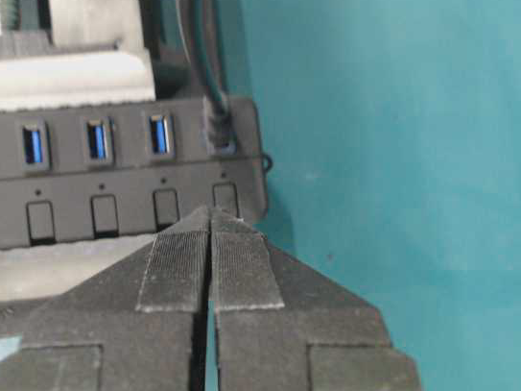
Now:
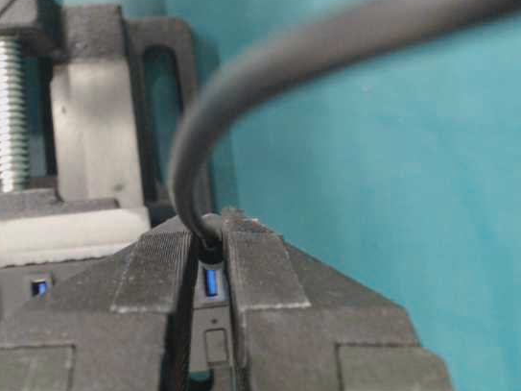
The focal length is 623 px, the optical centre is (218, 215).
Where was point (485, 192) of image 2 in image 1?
[517, 64]
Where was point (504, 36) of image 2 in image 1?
out of view
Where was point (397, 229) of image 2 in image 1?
[420, 102]
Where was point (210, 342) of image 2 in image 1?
[218, 197]
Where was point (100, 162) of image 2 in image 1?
[98, 13]
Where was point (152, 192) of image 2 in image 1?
[155, 52]
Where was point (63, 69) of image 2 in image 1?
out of view
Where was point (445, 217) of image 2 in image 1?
[472, 90]
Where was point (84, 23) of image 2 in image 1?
out of view
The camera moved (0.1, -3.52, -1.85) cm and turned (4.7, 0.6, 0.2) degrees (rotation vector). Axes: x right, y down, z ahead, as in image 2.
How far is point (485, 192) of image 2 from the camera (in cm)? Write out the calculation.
In image 1: (517, 64)
Lens distortion: small
With the camera's turn undone = (517, 64) rotated by (-4.7, -0.6, -0.2) degrees = (504, 117)
Disparity in y = 117 - 192 = -75 px
Pixels from centre = 117 - 215 = -98 px
Depth = (focal length × move down - pixels from centre × move ahead) / disparity = (623 × (-3.52) - (-98) × (-1.85)) / (-75) = (-2192.96 - 181.3) / (-75) = -2374.26 / (-75) = 31.7 cm
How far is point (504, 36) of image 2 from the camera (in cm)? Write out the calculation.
In image 1: out of view, so can't triangulate
Estimated depth ≈ 32.8 cm
